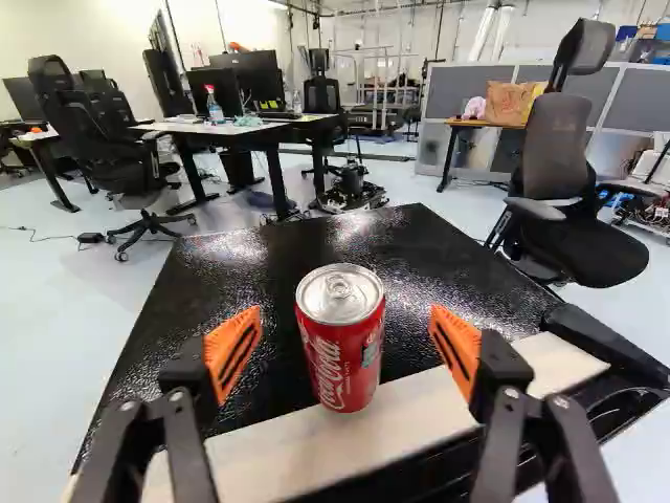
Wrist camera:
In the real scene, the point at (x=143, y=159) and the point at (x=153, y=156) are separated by 6 cm, point to point.
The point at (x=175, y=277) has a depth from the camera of 33 cm.
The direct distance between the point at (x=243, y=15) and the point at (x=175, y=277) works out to 733 cm.
